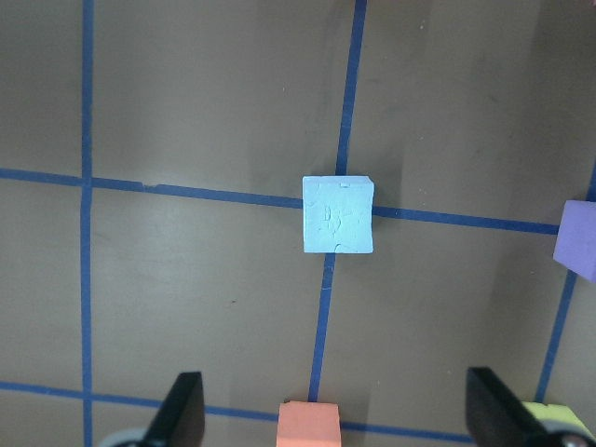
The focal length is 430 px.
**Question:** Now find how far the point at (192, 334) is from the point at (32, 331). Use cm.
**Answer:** I get 17.3 centimetres.

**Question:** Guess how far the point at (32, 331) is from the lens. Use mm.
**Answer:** 457 millimetres, roughly.

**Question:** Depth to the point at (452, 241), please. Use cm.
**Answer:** The camera is 42.0 centimetres from the point at (452, 241).

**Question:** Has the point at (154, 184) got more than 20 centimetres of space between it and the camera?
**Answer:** yes

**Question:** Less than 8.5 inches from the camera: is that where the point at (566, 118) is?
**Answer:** no

